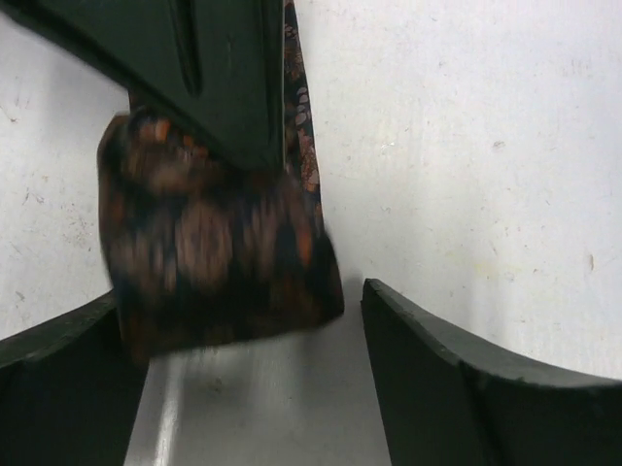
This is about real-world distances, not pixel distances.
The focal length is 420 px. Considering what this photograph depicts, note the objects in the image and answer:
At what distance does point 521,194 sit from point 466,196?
0.02m

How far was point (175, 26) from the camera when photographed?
86mm

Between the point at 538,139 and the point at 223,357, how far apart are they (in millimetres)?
155

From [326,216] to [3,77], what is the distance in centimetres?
14.4

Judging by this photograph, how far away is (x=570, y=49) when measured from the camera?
196mm

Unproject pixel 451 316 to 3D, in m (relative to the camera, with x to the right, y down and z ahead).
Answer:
(0.051, 0.031, 0.160)

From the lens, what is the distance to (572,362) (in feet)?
0.53

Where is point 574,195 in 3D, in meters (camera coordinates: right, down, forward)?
(0.106, -0.015, 0.178)

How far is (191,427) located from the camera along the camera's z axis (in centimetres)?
13.9

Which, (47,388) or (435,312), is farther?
(435,312)

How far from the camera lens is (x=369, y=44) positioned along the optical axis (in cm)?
18.5

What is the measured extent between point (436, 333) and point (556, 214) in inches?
4.35

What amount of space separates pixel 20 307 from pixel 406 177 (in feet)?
0.50

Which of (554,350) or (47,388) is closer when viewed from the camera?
(47,388)

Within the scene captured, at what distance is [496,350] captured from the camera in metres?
0.09

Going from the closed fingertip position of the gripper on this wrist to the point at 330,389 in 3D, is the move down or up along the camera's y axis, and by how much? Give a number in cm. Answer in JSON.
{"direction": "down", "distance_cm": 3.6}

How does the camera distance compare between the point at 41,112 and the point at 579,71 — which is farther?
the point at 579,71

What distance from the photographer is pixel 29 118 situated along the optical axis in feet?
0.52

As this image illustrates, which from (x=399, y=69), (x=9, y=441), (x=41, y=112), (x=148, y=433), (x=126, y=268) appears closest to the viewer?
(x=9, y=441)

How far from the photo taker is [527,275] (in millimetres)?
168

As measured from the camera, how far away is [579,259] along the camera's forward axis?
17.2 centimetres

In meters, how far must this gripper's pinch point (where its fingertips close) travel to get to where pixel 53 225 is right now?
0.08

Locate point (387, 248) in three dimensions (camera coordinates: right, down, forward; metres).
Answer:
(0.029, 0.006, 0.163)

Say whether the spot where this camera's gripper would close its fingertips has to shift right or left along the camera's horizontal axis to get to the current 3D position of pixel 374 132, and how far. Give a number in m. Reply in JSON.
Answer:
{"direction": "right", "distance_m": 0.044}

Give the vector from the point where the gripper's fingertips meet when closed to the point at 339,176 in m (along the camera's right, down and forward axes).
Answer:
(0.029, -0.041, 0.020)

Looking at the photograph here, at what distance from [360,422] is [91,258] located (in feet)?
0.37

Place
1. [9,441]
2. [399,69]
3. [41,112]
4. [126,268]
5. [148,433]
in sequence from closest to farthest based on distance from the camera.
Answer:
[9,441] → [126,268] → [148,433] → [41,112] → [399,69]
